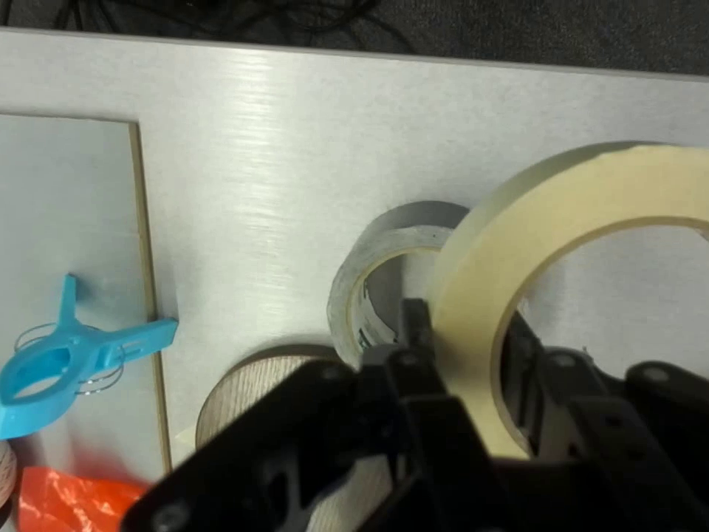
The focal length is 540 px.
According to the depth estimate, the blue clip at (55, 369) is 0.306 meters from the camera.
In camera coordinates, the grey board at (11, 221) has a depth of 0.361 meters.
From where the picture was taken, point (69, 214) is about 0.351 meters away.
